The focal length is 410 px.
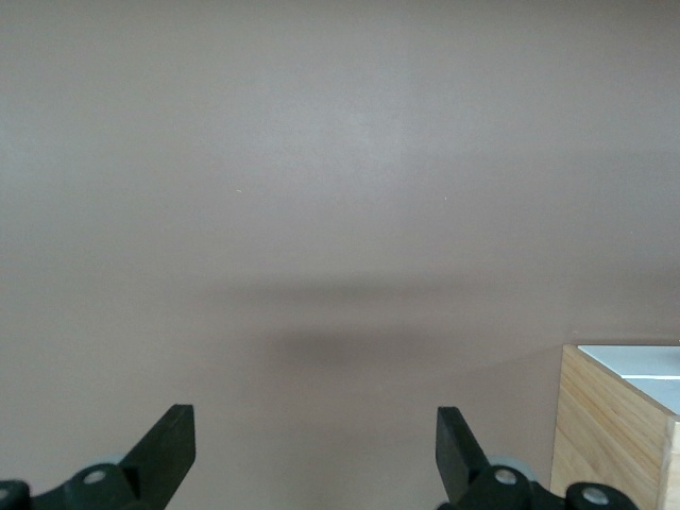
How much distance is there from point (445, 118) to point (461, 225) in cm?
14.1

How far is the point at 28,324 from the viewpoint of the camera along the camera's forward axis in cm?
58.7

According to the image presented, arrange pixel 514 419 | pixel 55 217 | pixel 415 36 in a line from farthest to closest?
1. pixel 514 419
2. pixel 55 217
3. pixel 415 36

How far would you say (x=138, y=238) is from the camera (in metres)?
0.565

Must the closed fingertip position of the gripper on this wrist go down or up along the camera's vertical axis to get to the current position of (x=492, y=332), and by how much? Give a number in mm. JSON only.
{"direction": "down", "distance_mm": 40}

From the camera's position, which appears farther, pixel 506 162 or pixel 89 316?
pixel 89 316

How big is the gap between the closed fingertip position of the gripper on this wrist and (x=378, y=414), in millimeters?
471

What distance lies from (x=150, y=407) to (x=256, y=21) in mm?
556

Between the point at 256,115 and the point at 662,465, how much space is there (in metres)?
0.585

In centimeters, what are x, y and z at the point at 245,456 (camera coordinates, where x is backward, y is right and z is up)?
(-61.6, -14.6, -29.6)

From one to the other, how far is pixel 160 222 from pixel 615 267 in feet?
2.051

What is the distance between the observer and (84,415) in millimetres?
610

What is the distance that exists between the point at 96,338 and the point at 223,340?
18.6 cm

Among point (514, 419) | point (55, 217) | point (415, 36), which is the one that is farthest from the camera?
point (514, 419)

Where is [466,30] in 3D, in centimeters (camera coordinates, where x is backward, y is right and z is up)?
(-51.2, 15.5, 28.8)

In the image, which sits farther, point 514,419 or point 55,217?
point 514,419

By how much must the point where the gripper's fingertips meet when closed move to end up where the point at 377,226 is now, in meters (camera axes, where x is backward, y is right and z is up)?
(-0.392, 0.057, 0.106)

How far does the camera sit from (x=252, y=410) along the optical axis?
23.74 inches

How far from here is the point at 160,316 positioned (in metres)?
0.583

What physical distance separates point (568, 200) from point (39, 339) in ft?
2.518

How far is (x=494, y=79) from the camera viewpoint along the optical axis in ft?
1.711

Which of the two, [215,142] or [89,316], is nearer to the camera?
[215,142]

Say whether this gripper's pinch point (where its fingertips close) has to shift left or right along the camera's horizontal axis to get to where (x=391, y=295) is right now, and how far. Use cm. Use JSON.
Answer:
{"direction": "right", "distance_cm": 7.7}

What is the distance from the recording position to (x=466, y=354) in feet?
1.914

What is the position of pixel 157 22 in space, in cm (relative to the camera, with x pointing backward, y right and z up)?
(-51.7, -23.5, 30.0)

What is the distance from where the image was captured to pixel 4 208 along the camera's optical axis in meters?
0.561

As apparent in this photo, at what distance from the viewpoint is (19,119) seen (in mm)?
541
